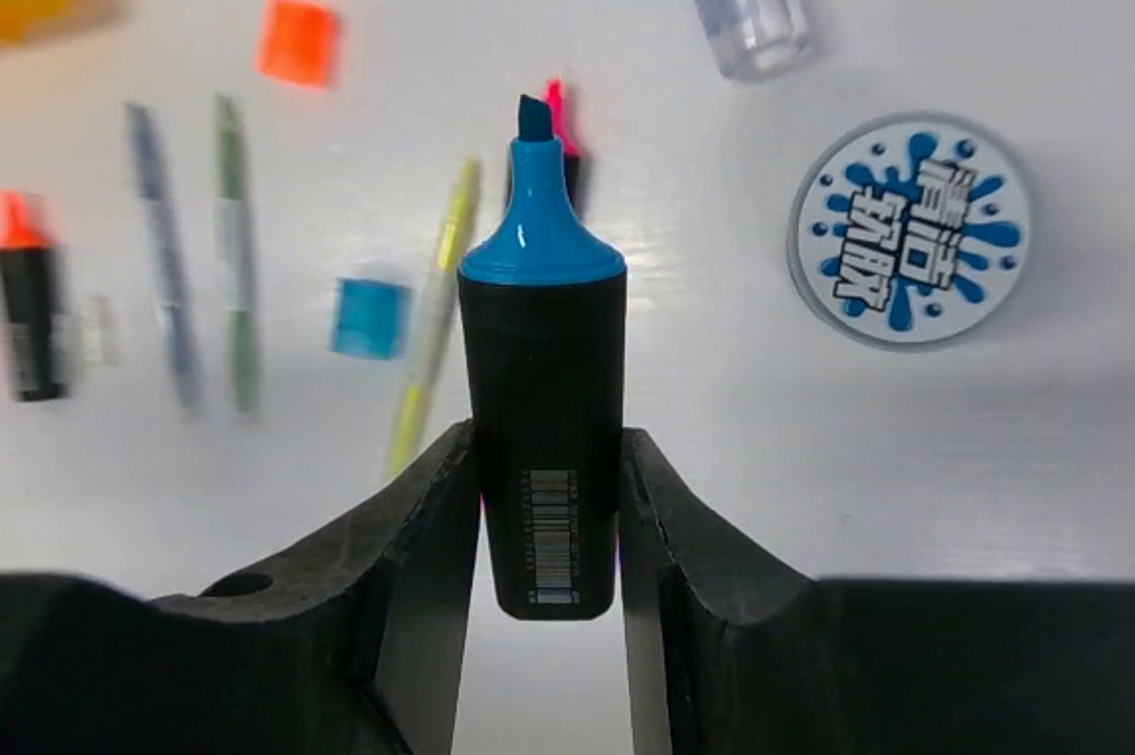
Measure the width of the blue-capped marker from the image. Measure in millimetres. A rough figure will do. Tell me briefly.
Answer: The width of the blue-capped marker is 26 millimetres.
